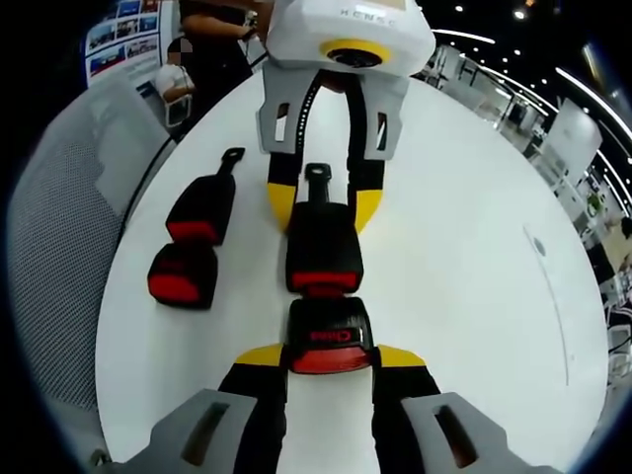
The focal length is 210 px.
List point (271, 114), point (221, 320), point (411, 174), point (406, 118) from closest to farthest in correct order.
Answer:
point (271, 114), point (221, 320), point (411, 174), point (406, 118)

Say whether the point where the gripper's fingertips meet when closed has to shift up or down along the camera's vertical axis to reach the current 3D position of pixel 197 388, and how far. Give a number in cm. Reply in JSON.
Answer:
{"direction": "down", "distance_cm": 3.8}

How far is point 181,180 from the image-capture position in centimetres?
21.1

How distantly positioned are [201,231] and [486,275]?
279 millimetres

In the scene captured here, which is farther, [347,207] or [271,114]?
[347,207]

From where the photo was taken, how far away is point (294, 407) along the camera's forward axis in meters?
0.106

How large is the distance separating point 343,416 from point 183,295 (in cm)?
13.6

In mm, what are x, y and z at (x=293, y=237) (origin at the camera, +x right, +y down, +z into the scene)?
(-20, -6, 147)

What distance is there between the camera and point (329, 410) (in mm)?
106

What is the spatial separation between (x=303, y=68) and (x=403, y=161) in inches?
8.76

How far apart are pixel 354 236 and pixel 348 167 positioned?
0.175 ft

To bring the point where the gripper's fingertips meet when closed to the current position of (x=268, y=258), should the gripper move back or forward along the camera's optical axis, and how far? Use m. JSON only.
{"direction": "forward", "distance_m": 0.039}

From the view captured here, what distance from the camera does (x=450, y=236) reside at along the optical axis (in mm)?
201

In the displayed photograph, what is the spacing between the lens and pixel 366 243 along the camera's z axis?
0.182 meters

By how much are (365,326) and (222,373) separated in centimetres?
10.2

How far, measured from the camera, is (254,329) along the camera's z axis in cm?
13.3

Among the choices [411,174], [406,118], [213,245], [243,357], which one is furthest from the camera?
[406,118]

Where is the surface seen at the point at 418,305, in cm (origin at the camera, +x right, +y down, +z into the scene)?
(7.8, 4.9, 15.4)

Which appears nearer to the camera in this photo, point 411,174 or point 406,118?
point 411,174

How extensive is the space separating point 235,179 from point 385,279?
18.9 centimetres

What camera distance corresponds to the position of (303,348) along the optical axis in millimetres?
105

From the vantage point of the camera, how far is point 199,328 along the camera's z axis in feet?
0.415

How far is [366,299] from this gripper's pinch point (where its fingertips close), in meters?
0.046

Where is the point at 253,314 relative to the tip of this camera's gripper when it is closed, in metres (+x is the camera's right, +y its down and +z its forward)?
(-0.053, -0.013, 0.013)

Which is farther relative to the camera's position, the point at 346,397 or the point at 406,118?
the point at 406,118

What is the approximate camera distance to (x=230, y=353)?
0.121 m

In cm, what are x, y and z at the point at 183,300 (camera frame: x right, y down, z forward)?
(-9.9, 3.9, 12.2)
